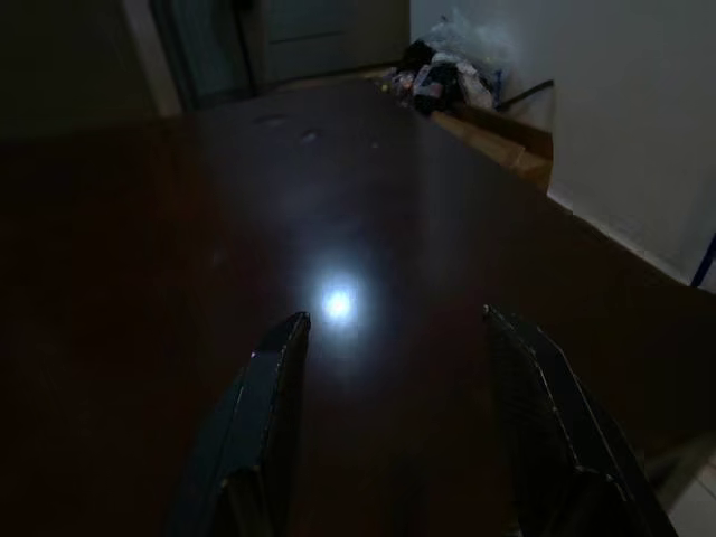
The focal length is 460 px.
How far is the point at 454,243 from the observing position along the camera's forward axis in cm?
35.1

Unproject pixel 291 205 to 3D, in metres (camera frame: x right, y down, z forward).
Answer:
(-0.062, -0.056, 0.413)

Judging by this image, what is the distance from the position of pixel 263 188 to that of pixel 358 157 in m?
0.114

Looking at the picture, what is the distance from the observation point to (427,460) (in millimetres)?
208

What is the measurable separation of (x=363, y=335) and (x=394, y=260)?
8.1 cm

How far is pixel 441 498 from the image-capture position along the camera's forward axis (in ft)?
0.632

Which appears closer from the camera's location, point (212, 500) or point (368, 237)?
point (212, 500)

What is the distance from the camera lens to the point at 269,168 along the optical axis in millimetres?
484

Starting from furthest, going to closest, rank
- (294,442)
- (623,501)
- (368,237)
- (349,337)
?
(368,237) → (349,337) → (294,442) → (623,501)

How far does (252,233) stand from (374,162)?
16.5cm

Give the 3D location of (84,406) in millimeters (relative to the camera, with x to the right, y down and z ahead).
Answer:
(-151, 76, 248)

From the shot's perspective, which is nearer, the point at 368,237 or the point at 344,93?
the point at 368,237

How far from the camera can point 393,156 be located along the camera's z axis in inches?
19.25

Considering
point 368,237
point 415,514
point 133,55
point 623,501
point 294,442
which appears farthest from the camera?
point 133,55

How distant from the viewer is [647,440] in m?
0.212

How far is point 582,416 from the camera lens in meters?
0.074

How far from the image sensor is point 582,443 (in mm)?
69

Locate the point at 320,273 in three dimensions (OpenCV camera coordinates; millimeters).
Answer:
(-29, 4, 329)

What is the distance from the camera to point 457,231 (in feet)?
1.198

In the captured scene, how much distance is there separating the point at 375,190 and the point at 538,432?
36.5 cm

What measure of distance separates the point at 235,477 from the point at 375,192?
37.3cm

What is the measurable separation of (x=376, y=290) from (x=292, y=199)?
155 mm

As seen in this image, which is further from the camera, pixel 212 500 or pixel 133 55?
pixel 133 55
